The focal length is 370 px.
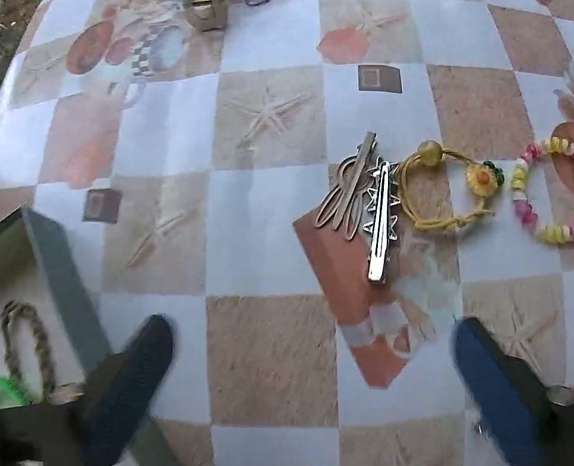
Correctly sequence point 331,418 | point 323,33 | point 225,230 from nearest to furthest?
point 331,418 → point 225,230 → point 323,33

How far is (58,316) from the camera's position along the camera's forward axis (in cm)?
14.5

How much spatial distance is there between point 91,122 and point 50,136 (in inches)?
1.43

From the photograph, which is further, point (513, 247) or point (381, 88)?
point (381, 88)

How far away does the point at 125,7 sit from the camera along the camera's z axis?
23.3cm

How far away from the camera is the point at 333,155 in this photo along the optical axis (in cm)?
18.9

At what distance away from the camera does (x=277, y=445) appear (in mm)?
160

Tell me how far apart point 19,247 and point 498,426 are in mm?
239

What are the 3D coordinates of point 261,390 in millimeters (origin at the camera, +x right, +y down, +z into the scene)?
(-13, 77, 167)

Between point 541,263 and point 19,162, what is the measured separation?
34.0 cm

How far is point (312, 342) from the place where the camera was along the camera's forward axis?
6.70 inches

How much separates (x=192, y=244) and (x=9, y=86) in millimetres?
234

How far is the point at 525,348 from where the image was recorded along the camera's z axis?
156 mm

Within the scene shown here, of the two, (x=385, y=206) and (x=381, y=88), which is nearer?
(x=385, y=206)

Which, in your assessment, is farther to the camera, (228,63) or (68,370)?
(228,63)

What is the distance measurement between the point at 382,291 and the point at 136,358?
0.397ft

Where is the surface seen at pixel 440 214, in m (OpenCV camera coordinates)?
(0.078, -0.009, 0.177)

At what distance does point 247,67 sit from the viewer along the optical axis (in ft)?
0.682

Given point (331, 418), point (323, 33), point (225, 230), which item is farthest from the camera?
point (323, 33)

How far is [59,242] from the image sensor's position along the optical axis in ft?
0.595

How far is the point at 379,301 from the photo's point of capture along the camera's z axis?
0.561 ft

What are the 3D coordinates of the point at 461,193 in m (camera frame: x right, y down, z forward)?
(0.092, -0.021, 0.178)

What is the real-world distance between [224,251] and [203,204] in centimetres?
2.8
